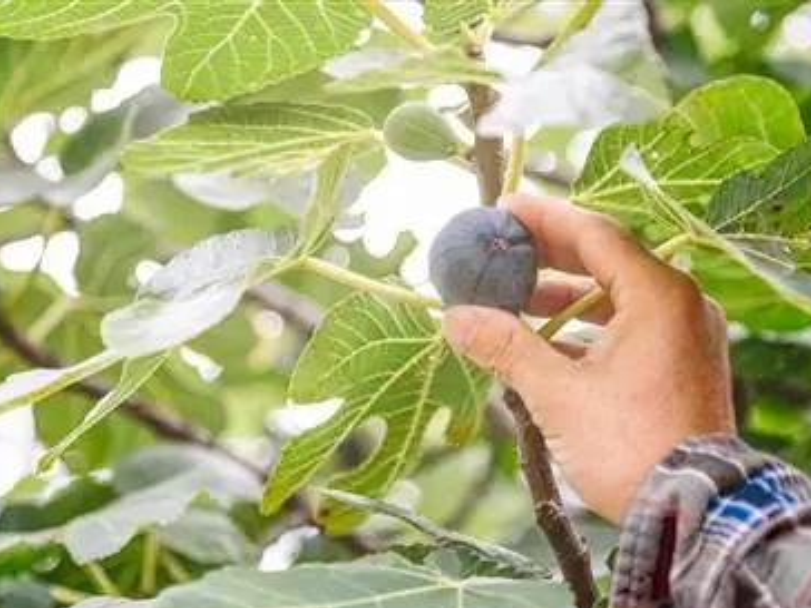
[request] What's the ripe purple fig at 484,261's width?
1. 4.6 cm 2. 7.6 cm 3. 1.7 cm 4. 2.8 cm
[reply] 1. 4.6 cm
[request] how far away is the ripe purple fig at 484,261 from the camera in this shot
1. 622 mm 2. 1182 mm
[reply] 2. 1182 mm
